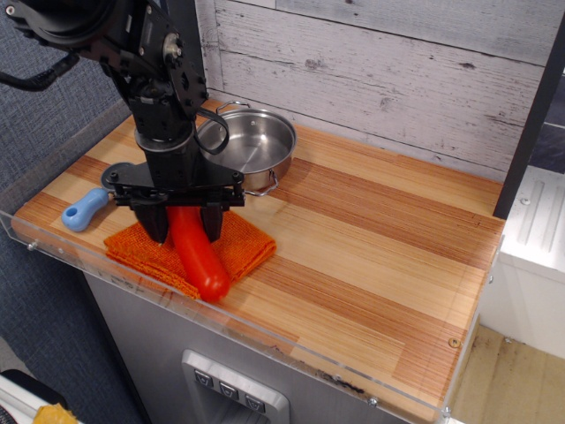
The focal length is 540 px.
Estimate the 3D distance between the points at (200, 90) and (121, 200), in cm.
11.4
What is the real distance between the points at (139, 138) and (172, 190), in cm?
4.8
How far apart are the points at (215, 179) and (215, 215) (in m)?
0.030
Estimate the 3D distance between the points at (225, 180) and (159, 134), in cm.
6.4
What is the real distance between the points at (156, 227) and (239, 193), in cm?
7.6
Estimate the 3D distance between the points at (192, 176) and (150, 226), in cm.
6.0
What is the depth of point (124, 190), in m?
0.416
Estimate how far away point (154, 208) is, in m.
0.424
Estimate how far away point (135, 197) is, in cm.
41.0
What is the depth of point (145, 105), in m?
0.343
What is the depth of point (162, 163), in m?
0.379
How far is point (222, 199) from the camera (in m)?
0.407
